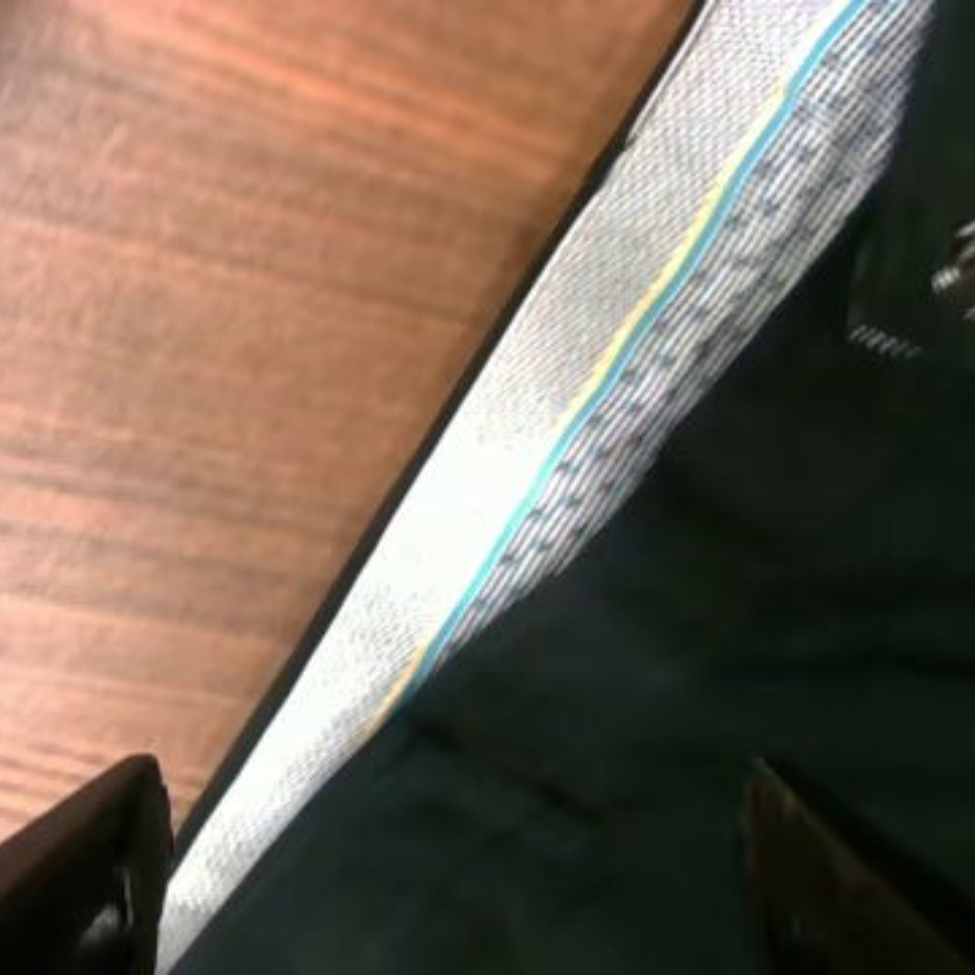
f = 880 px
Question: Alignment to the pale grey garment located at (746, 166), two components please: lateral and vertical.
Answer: right by 46 millimetres; up by 57 millimetres

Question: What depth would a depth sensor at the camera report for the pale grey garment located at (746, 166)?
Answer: approximately 138 millimetres

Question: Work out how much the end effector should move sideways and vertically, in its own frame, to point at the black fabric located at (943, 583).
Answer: right by 96 millimetres; down by 21 millimetres

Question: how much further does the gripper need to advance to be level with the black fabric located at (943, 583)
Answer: approximately 77 millimetres

